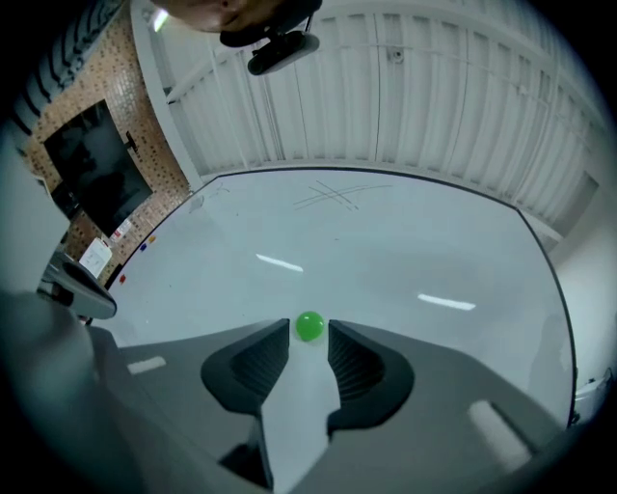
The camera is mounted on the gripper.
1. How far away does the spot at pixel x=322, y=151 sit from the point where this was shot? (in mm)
1494 mm
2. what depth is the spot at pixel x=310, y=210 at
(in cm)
28.1 cm
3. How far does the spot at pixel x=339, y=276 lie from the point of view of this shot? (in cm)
17.8 cm
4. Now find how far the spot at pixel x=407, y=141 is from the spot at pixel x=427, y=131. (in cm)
23.3 cm
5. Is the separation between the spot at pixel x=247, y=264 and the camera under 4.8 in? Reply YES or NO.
NO
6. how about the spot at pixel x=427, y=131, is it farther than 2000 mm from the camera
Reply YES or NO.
NO
